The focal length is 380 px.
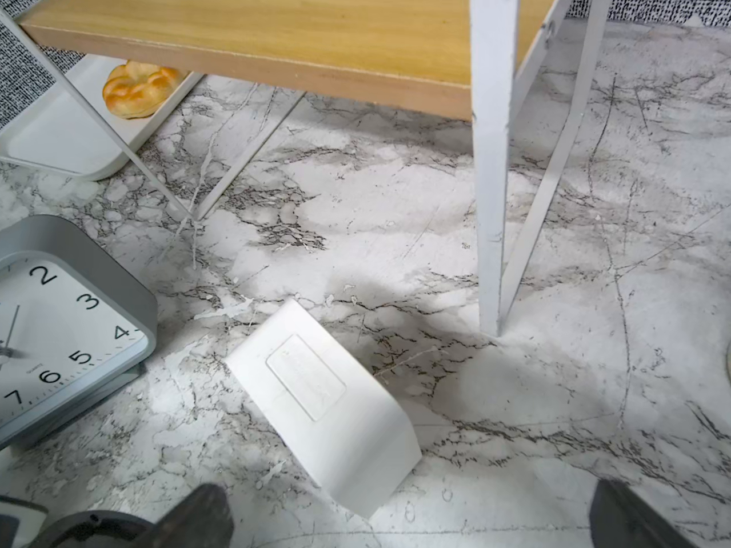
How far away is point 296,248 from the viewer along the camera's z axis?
1.071 feet

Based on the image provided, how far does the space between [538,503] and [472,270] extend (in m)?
0.14

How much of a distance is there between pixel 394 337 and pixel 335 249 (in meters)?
0.09

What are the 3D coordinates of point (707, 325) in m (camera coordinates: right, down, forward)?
(0.202, 0.028, 0.202)

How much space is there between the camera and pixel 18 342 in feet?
0.81

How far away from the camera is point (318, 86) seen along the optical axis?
151mm

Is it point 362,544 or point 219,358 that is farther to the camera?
point 219,358

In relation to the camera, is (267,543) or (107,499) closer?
(267,543)

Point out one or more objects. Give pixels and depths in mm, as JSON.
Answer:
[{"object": "rectangular clock", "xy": [52, 325], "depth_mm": 248}]

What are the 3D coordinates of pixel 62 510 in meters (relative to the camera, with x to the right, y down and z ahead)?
(-0.193, 0.143, 0.266)

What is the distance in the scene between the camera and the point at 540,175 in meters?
0.29

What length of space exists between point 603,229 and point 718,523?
0.552 feet

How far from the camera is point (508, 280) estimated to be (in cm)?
25.4

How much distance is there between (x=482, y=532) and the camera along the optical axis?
18.8cm

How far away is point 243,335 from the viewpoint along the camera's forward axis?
0.974 feet

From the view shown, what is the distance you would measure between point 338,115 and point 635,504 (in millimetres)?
394

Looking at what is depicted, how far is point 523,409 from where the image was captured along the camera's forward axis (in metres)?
0.21

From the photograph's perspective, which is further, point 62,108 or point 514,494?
point 62,108
